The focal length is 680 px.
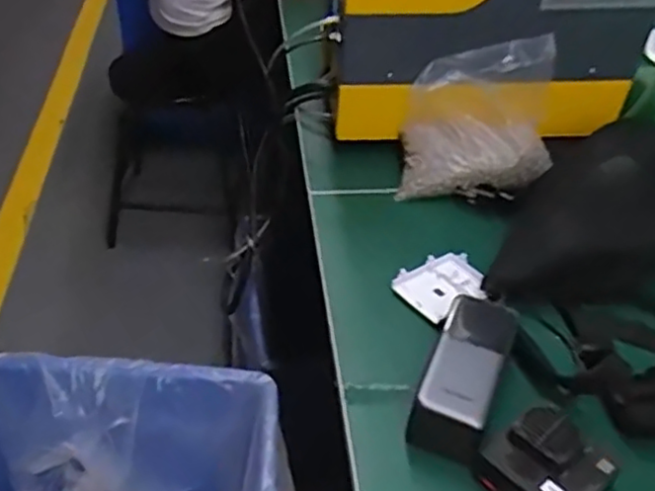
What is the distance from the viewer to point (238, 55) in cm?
141.0

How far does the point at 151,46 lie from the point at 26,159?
824 mm

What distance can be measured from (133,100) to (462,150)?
3.137ft

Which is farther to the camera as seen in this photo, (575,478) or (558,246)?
(558,246)

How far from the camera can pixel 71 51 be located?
2.11m

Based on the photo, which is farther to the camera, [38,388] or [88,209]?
[88,209]

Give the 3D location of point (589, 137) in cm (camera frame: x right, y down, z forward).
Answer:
(28.0, -11.7, 78.0)

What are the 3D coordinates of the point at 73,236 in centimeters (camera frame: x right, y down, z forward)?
(-62.4, -2.2, 159.0)

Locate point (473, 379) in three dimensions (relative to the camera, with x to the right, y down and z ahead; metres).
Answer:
(0.107, 0.101, 0.526)

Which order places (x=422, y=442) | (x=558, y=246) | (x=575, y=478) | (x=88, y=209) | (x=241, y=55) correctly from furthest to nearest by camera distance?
(x=88, y=209) → (x=241, y=55) → (x=558, y=246) → (x=422, y=442) → (x=575, y=478)

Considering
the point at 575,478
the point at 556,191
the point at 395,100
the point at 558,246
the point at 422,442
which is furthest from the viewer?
the point at 395,100

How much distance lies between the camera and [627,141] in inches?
30.00

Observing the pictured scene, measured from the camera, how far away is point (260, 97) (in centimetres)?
153.5

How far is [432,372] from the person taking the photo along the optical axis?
1.724 ft

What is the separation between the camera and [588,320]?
2.086 ft

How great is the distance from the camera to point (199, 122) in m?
1.57

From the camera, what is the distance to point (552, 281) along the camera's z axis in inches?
24.71

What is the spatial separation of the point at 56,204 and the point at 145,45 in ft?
1.62

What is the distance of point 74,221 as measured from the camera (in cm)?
158.8

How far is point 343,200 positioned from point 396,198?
5.8 cm

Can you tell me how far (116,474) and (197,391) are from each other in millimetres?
138

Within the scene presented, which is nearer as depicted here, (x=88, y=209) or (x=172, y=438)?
(x=172, y=438)

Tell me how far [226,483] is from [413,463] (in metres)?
0.40
